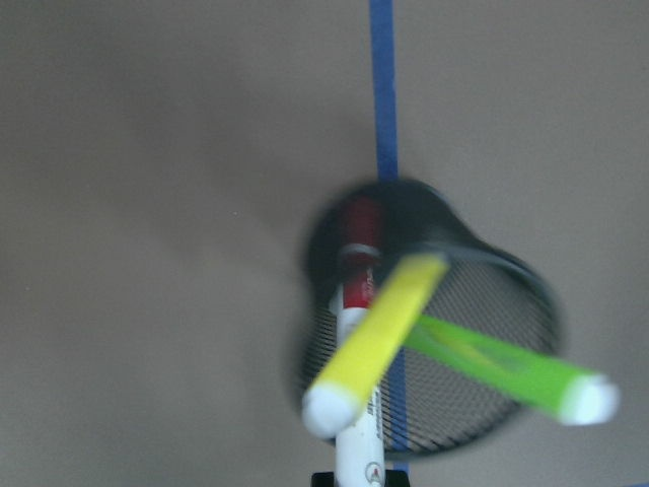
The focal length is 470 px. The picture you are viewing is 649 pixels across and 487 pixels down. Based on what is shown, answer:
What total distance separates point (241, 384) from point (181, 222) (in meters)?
0.103

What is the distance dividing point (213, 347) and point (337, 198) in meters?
0.109

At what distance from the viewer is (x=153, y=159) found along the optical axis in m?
0.218

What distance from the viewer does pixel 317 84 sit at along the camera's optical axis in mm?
211

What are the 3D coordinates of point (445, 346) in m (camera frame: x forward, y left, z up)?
(0.175, -0.045, -0.038)

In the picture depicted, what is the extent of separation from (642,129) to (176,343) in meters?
0.264

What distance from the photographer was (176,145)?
0.711 ft

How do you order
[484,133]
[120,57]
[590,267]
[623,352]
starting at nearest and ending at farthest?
[120,57], [484,133], [590,267], [623,352]

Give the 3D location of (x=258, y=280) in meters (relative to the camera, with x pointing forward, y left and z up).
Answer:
(0.247, 0.035, -0.018)

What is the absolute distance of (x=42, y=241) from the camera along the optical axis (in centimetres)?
23.0

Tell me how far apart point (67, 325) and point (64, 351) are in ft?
0.057

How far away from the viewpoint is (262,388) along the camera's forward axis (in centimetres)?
27.5

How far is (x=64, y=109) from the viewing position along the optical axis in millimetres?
207

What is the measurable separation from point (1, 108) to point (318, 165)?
0.142 meters

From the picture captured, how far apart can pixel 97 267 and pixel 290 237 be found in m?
0.098

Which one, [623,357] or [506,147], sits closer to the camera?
[506,147]

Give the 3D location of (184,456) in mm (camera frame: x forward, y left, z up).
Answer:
(292, 87, -131)

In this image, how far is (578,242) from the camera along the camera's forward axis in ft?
0.831

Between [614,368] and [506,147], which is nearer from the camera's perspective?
[506,147]

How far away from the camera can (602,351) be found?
0.933 ft

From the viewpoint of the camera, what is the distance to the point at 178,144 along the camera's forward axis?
0.217m

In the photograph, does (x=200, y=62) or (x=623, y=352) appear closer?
(x=200, y=62)

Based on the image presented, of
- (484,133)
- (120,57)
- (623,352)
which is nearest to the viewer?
(120,57)
